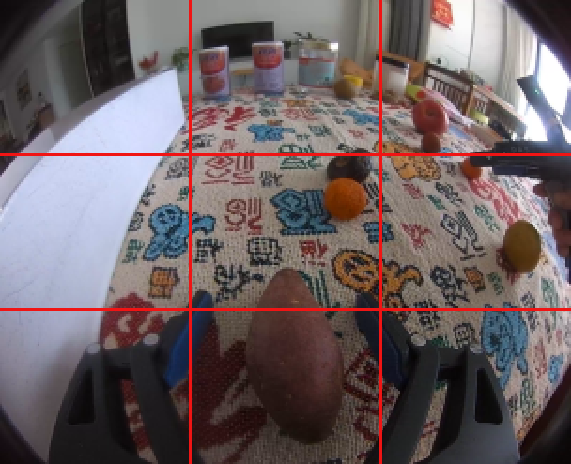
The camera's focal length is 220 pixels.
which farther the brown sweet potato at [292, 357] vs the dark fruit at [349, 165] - the dark fruit
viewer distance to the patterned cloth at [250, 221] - 160 millimeters
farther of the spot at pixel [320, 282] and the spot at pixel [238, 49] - the spot at pixel [238, 49]
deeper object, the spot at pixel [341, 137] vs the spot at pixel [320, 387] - the spot at pixel [341, 137]
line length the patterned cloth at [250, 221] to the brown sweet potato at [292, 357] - 108 millimeters
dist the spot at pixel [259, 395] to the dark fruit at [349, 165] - 169 millimeters
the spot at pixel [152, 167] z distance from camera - 203 millimeters
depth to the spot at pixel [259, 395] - 70 millimeters
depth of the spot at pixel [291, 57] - 2059 millimeters
